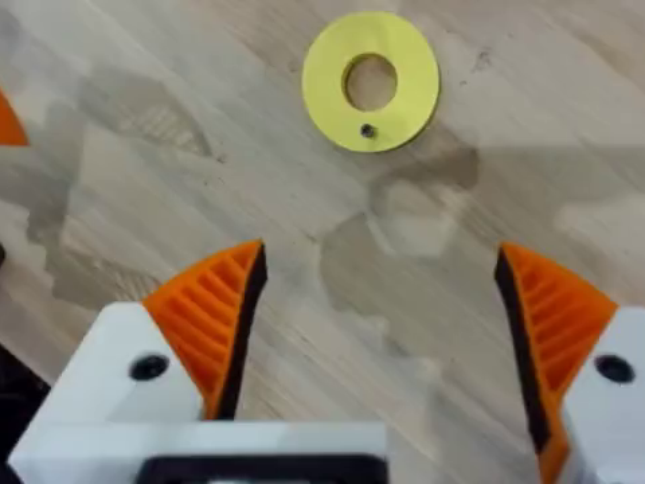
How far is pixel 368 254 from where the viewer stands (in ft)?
1.140

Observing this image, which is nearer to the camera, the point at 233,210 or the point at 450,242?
the point at 450,242

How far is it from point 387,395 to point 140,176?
244 mm

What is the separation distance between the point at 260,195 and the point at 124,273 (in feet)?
0.415

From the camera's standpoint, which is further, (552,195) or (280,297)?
(280,297)

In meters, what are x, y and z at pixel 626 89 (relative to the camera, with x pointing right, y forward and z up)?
(0.193, 0.294, 0.097)

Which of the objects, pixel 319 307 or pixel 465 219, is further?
pixel 319 307

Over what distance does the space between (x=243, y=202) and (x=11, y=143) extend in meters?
0.165

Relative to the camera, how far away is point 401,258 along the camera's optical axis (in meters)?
0.343

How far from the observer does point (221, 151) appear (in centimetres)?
35.9

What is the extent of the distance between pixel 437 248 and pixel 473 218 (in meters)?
0.032

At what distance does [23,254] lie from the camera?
0.411 metres

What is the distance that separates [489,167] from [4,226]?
0.373 m

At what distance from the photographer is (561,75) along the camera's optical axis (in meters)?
0.301

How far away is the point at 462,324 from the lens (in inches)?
13.42

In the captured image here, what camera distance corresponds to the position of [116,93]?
369 millimetres

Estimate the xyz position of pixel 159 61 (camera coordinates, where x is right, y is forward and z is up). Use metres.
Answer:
(-0.115, 0.358, 0.128)

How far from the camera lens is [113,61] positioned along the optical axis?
0.365m

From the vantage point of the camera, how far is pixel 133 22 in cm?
35.8

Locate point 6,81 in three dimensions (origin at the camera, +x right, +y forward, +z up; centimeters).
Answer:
(-23.4, 38.7, 12.0)

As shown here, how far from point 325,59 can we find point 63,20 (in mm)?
198
